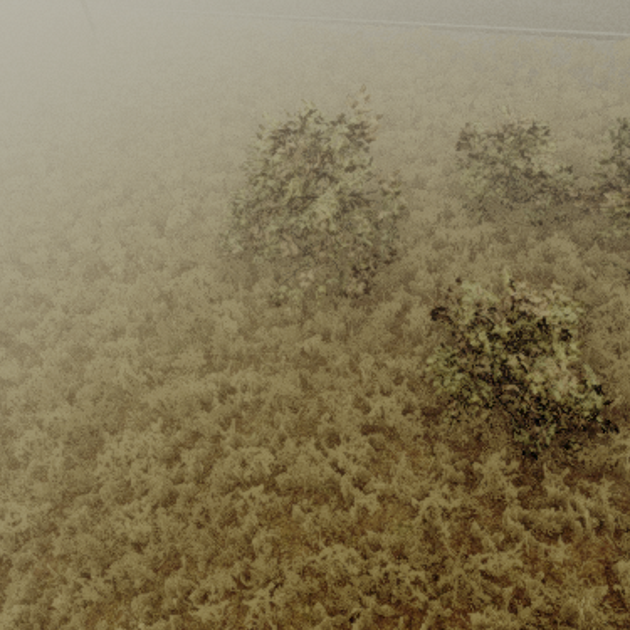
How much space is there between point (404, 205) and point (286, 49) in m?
15.3

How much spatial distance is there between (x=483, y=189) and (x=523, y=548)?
20.0 feet

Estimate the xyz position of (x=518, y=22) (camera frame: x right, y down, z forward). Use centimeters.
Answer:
(740, -1078, 1919)

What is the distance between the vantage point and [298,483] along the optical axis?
25.1 ft

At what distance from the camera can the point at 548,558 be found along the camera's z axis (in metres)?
6.75

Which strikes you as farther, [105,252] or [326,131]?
[105,252]

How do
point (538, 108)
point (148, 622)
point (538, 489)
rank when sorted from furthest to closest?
point (538, 108) > point (538, 489) > point (148, 622)

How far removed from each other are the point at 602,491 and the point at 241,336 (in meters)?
5.54

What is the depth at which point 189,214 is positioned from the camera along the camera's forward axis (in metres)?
12.8

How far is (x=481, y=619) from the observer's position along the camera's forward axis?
623cm

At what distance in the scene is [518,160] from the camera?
976 centimetres

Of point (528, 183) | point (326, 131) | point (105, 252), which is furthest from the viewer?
point (105, 252)

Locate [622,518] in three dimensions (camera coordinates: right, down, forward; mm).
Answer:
(3505, 2277, 6893)

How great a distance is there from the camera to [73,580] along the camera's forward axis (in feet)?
22.6

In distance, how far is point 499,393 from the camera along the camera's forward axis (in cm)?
846

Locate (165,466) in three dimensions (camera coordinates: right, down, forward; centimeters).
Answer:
(-215, 209, 779)

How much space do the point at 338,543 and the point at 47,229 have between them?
10266 millimetres

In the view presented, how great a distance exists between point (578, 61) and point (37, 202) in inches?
644

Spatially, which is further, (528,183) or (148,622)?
(528,183)

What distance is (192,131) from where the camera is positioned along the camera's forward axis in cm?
1647

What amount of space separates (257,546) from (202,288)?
16.1 ft

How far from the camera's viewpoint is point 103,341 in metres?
10.2

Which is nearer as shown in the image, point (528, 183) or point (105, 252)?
point (528, 183)
